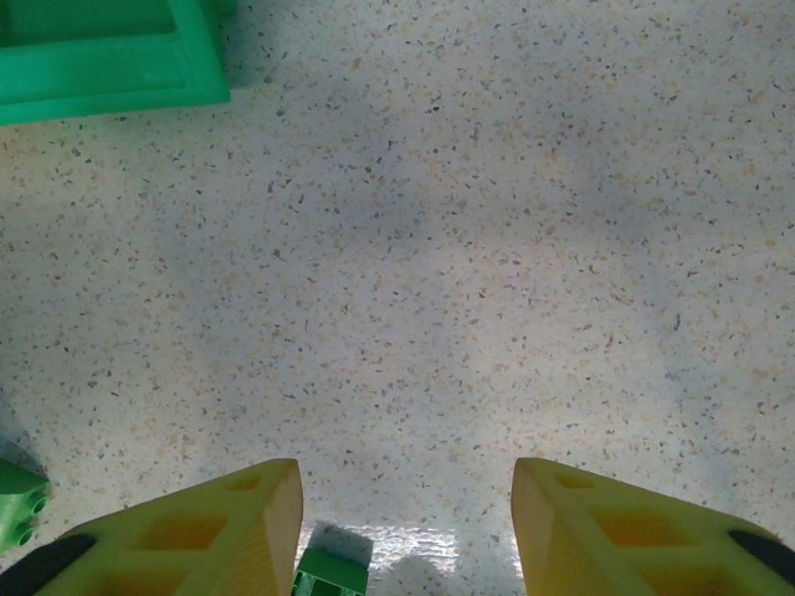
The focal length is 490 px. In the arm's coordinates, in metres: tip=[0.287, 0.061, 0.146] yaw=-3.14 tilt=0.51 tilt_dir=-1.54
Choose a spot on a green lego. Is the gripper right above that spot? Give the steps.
Green lego: pixel (22, 489)
Spot straight below the gripper: (410, 391)
Offset right in the picture ~ -0.177 m
Offset up in the picture ~ -0.044 m
Picture right, in the arm's axes = (cos(yaw), sin(yaw)) = (cos(-3.14), sin(-3.14)) = (-1.000, -0.002)
Picture up, in the arm's axes = (-sin(yaw), cos(yaw)) = (0.002, -1.000)
Move = offset right * picture right + offset up * picture up = -0.177 * (-1.000, -0.002) + (-0.044) * (0.002, -1.000) = (0.177, 0.044) m
New position = tip + move = (0.287, 0.061) + (0.177, 0.044) = (0.464, 0.105) m
Length of the move = sqrt(0.177**2 + 0.044**2) = 0.182 m
Lined up (within 0.02 m)? 0.182 >= 0.02, so no
